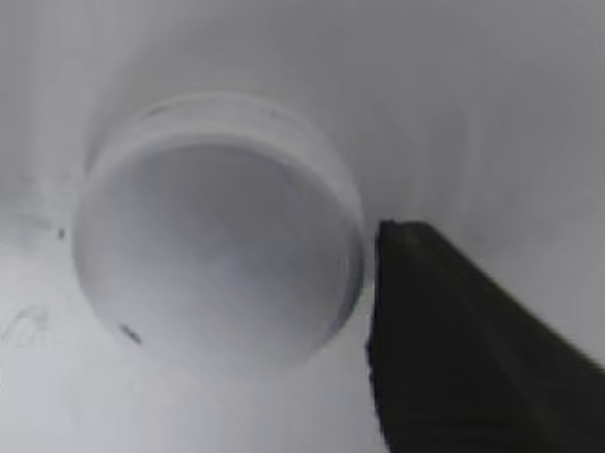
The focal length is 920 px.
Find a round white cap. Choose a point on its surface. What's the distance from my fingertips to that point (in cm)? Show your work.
Where the fingertips would meet: pixel (182, 297), depth ~ 12.1 cm
Round white cap: pixel (221, 231), depth ~ 10.7 cm
Ahead = object depth - fingertip depth = 10.7 - 12.1 = -1.4 cm
Right of the fingertips ~ 0.5 cm
Down from the fingertips ~ -1.1 cm
Total distance = sqrt(ahead**2 + right**2 + down**2) = sqrt((-1.4)**2 + 0.5**2 + (-1.1)**2) = 1.8 cm
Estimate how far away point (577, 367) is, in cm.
8.5
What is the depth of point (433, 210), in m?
0.114
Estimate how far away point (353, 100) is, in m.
0.110
